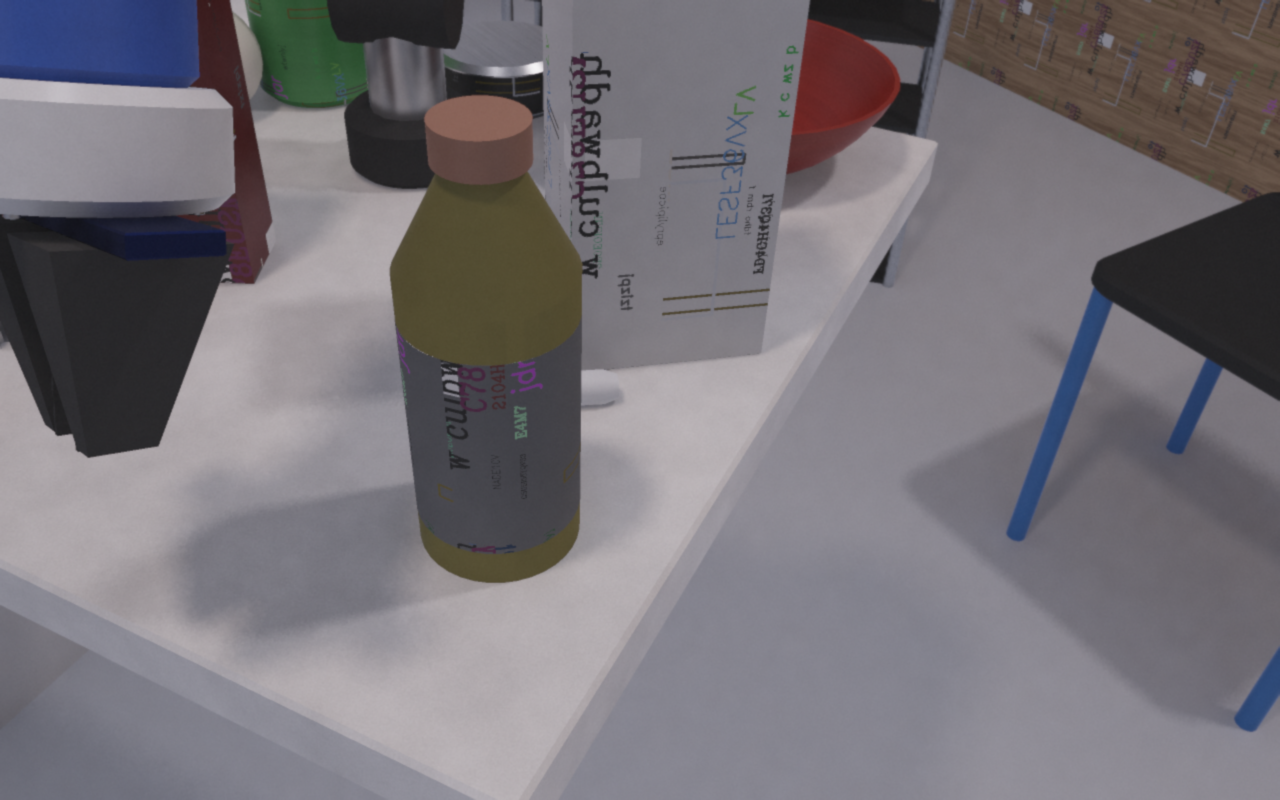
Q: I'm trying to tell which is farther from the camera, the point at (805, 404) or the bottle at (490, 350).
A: the point at (805, 404)
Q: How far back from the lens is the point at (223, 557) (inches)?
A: 15.3 inches
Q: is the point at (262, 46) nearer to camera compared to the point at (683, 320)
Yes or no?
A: no
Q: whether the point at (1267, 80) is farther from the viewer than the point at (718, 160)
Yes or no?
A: yes
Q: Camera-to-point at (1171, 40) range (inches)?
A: 98.3 inches
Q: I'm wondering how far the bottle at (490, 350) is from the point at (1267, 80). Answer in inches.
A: 100.1 inches
